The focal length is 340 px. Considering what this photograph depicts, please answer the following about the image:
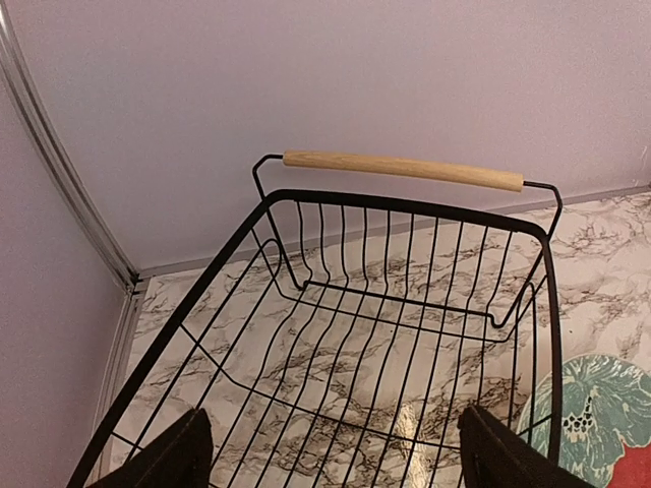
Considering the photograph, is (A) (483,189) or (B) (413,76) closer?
(B) (413,76)

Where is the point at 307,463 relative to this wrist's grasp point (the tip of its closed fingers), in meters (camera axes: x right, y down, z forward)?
(-0.026, 0.167, 0.218)

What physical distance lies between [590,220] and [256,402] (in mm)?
623

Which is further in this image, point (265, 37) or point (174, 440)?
point (265, 37)

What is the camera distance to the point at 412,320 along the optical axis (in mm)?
424

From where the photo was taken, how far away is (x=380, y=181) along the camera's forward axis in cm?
51.2

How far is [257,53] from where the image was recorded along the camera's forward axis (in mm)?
364

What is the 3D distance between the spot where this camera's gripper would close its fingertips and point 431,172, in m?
0.269

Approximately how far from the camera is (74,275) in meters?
0.437

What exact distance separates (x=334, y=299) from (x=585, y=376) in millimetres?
329

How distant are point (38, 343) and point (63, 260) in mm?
139

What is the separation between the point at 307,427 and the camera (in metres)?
0.341

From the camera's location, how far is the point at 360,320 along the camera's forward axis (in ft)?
1.424

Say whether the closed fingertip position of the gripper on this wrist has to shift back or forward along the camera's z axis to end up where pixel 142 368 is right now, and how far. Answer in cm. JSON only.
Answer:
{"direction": "forward", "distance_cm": 15.0}

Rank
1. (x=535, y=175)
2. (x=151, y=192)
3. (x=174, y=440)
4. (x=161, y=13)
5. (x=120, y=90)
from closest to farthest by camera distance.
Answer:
(x=174, y=440), (x=161, y=13), (x=120, y=90), (x=151, y=192), (x=535, y=175)

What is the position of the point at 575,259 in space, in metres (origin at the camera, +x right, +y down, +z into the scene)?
(0.385, 0.013, 0.450)

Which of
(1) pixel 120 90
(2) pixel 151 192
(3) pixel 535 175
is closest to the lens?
(1) pixel 120 90

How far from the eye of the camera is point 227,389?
1.256 ft

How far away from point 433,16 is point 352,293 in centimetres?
38.4

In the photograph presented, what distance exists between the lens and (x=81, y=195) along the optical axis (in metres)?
0.448

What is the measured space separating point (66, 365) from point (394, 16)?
642 millimetres

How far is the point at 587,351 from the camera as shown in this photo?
0.343 m

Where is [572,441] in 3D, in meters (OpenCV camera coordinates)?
(0.227, 0.180, 0.235)

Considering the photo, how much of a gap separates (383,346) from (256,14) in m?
0.426

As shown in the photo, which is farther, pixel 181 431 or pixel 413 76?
pixel 413 76

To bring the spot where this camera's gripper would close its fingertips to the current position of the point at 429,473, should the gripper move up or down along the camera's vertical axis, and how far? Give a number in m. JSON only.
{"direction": "down", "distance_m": 0.170}

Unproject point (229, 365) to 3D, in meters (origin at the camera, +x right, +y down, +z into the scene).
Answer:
(-0.130, 0.145, 0.408)
